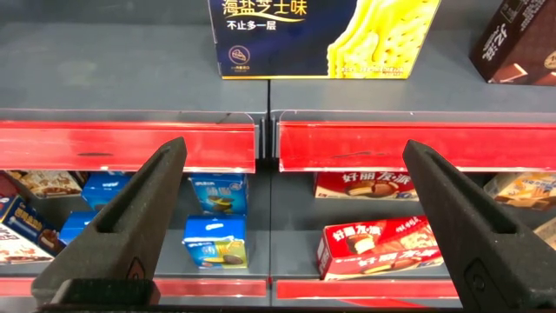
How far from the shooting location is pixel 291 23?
0.20m

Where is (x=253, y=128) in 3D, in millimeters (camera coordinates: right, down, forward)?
(-18, -21, 215)

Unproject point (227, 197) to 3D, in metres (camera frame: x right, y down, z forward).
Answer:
(-0.079, 0.067, 0.454)

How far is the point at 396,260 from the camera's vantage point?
1.490 feet

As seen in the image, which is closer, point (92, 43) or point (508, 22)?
point (508, 22)

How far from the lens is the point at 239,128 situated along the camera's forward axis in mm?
215

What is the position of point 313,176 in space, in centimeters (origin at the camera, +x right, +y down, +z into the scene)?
(7.6, 4.4, 59.4)

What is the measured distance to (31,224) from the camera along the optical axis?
483 millimetres

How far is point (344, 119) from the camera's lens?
0.715 feet

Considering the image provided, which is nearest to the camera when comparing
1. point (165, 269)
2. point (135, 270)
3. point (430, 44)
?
point (135, 270)

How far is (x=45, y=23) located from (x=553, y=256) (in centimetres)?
42.9

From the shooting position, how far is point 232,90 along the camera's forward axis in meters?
0.23

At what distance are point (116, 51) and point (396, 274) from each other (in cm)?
52.2

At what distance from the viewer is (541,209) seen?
57.3 centimetres

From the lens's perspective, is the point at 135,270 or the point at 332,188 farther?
the point at 332,188

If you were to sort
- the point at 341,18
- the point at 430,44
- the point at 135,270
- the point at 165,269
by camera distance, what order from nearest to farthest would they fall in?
1. the point at 135,270
2. the point at 341,18
3. the point at 430,44
4. the point at 165,269

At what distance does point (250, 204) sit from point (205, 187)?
0.500 feet

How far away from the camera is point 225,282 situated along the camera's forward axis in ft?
1.62

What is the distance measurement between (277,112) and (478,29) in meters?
0.24

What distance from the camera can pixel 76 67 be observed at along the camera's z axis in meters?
0.26

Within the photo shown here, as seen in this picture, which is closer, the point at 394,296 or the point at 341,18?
the point at 341,18

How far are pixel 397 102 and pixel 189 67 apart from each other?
180 mm

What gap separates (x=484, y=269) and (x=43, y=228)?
64.4 cm
